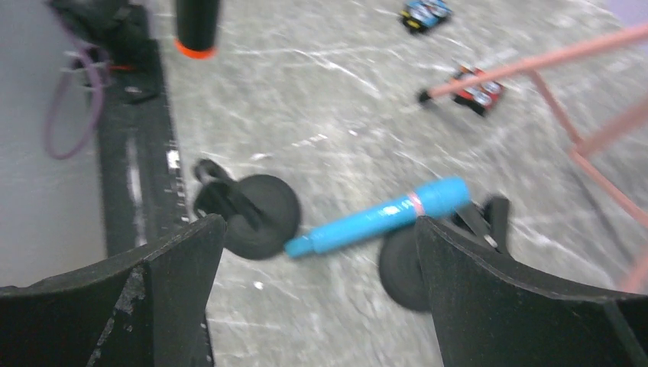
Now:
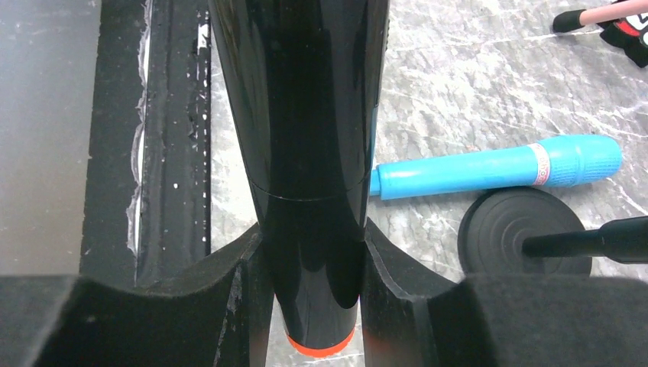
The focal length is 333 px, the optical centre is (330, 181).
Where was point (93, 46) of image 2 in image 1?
[96, 184]
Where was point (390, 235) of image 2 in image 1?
[330, 276]
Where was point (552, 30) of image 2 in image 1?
[418, 103]
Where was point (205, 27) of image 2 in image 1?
[174, 152]
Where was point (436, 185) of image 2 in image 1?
[350, 236]
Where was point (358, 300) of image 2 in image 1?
moved
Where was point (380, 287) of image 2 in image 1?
on the gripper
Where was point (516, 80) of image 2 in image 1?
[400, 144]
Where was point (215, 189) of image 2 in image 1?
hidden
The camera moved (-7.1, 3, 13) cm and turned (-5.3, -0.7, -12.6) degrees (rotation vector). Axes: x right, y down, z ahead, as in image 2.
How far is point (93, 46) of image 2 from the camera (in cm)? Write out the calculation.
In image 1: (96, 184)
Lens distortion: small
Without the rotation = (96, 184) rotated by (5.3, 0.7, 12.6) degrees = (108, 103)
Parallax in y = 103 - 46 = 57 px
Pixels from centre = 103 - 181 = -78 px
Depth = (focal length * move down - pixels from centre * move ahead) / parallax = (333 * 3 - (-78) * 13) / 57 = (999 - (-1014)) / 57 = 2013 / 57 = 35.3 cm
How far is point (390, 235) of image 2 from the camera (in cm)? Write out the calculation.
In image 1: (330, 276)
Lens distortion: small
Without the rotation = (330, 276) rotated by (5.3, 0.7, 12.6) degrees = (317, 242)
Parallax in x = 317 - 390 = -73 px
Pixels from centre = 317 - 330 = -13 px
Depth = (focal length * move right - pixels from centre * move ahead) / parallax = (333 * (-7.1) - (-13) * 13) / (-73) = (-2364.3 - (-169)) / (-73) = -2195.3 / (-73) = 30.1 cm
